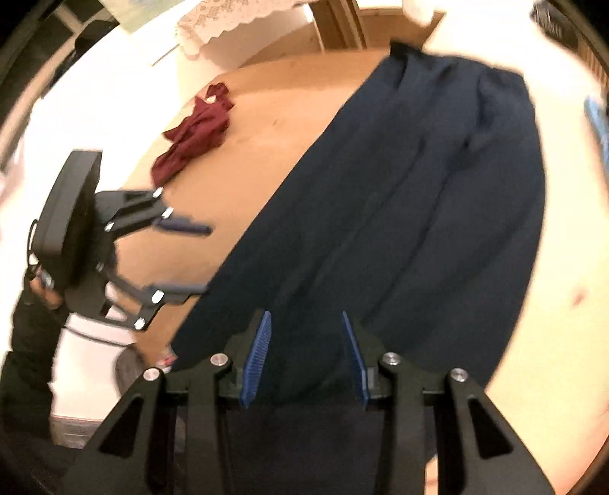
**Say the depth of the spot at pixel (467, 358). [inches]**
5.7 in

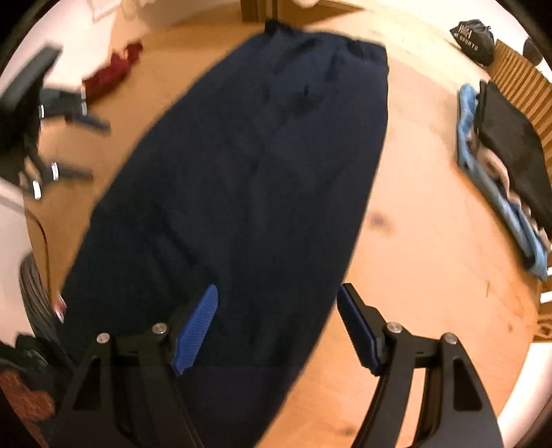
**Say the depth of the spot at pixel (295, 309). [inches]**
6.2 in

